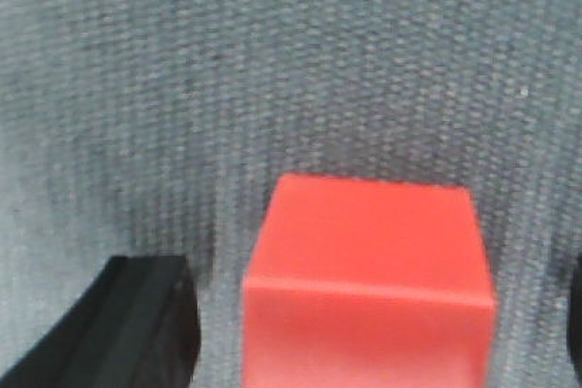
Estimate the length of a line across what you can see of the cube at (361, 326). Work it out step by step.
Actual size ≈ 3.4 cm
Endpoints: (242, 324), (493, 329)
Size in pixels = √((493 − 242)² + (329 − 324)²) = 251 px
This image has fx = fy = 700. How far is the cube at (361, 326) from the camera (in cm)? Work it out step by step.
Distance = focal length × actual size ÷ size in pixels = 700 × 3.4 ÷ 251 = 9.5 cm
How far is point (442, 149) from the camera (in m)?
0.12
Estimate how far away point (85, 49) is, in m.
0.12
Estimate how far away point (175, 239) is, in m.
0.13
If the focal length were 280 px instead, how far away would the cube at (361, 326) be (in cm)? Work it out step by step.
Distance = focal length × actual size ÷ size in pixels = 280 × 3.4 ÷ 251 = 3.8 cm
